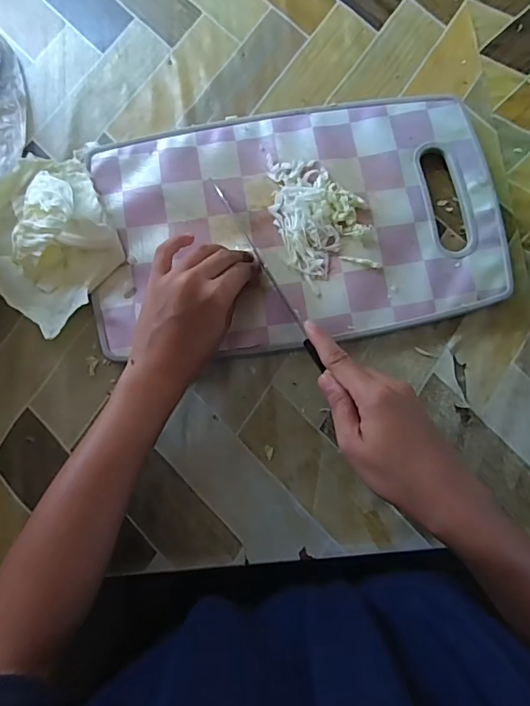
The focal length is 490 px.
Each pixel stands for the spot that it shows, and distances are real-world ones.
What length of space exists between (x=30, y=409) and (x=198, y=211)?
222 mm

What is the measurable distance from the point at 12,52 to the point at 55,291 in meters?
0.266

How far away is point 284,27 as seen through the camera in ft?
1.579

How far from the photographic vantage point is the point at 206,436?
0.403 meters

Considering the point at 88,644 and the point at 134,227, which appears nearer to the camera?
the point at 88,644

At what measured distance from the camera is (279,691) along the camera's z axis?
0.225 metres

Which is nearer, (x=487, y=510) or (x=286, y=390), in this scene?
(x=487, y=510)

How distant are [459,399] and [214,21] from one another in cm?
43.5

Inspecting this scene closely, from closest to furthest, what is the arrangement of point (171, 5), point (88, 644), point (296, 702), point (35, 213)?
point (296, 702), point (88, 644), point (35, 213), point (171, 5)

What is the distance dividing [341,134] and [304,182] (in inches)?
2.50

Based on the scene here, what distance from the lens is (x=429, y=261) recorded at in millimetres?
420

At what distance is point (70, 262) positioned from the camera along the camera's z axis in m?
0.417

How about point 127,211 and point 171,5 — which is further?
point 171,5

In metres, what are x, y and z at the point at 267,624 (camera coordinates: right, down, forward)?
(0.002, 0.159, 0.286)

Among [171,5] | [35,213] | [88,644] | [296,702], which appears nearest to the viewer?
[296,702]

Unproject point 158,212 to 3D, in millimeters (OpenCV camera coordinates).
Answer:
(-94, -125, 433)

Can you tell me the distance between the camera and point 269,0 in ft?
1.612

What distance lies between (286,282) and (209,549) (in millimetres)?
228

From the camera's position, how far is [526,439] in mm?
402

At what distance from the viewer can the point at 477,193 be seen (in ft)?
1.406

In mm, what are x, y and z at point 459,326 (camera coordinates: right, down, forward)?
(167, -23, 419)

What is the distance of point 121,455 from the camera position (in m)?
0.341

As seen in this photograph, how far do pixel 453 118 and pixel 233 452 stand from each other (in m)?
0.358
